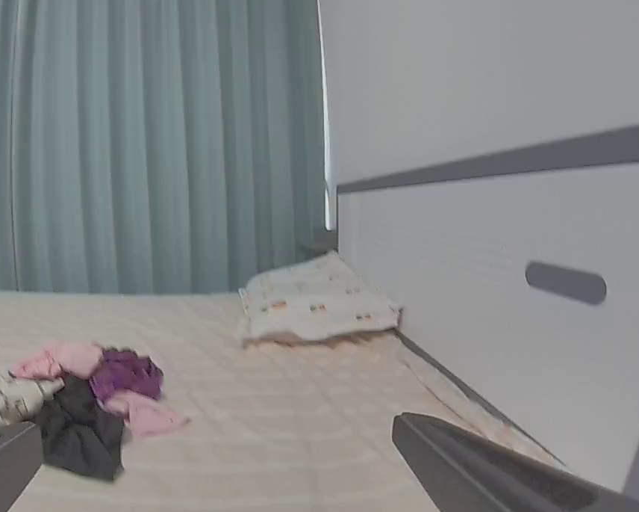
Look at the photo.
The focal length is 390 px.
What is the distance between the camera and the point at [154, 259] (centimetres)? Approx. 187.9cm.
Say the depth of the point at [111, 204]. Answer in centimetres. Approx. 178.7cm.
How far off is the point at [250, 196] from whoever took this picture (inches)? Approx. 77.0in.
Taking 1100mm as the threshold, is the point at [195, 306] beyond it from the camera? Yes.
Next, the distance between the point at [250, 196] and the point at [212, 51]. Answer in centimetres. Approx. 79.8cm.
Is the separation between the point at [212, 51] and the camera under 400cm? Yes.
